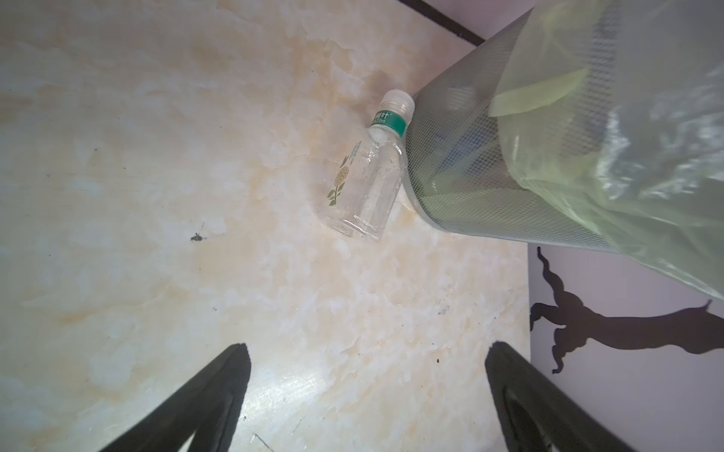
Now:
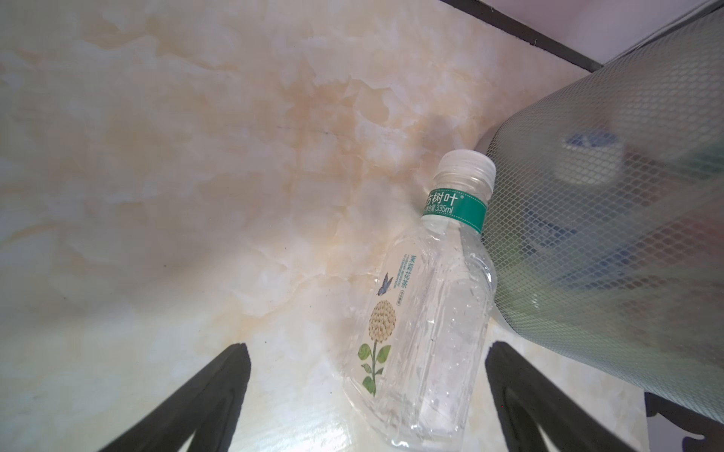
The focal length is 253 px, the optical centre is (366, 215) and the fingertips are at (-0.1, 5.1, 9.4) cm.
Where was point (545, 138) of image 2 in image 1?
[443, 87]
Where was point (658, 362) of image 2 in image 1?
[484, 198]
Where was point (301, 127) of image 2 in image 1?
[297, 64]
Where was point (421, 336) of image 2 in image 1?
[362, 180]
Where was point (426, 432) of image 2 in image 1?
[363, 224]
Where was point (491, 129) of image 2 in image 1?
[422, 88]
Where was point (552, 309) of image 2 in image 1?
[440, 185]
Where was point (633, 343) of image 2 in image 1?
[474, 190]
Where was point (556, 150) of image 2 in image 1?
[445, 91]
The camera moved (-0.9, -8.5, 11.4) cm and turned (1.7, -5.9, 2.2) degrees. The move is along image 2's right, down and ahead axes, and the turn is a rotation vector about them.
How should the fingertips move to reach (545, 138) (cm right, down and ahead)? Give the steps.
In image 1: (443, 87)
Lens distortion: small
With the camera's turn undone = (443, 87) rotated by (-1.7, 5.9, -2.2) degrees = (466, 88)
Disparity in x = 466 - 545 = -79 px
Pixels from centre = 466 - 366 = 100 px
Depth = (focal length * move right - pixels from centre * move ahead) / disparity = (253 * (-0.9) - 100 * 11.4) / (-79) = (-227.7 - 1140) / (-79) = -1367.7 / (-79) = 17.3 cm
Right of the camera ~ 12.2 cm
Down from the camera ~ -4.9 cm
Offset = (right, down, depth) - fingertips = (12.2, -4.9, 17.3) - (-0.1, 5.1, 9.4) = (12.3, -10.0, 7.9) cm
Between the fingers? no
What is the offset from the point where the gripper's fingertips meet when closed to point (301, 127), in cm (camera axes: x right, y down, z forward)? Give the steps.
In image 1: (297, 64)
Lens distortion: small, but non-square pixels can throw off triangulation
Depth by eye ~ 16.0 cm
Right of the camera ~ -4.1 cm
Down from the camera ~ -5.2 cm
Offset = (right, down, depth) - fingertips = (-4.1, -5.2, 16.0) - (-0.1, 5.1, 9.4) = (-4.0, -10.3, 6.6) cm
Between the fingers? no
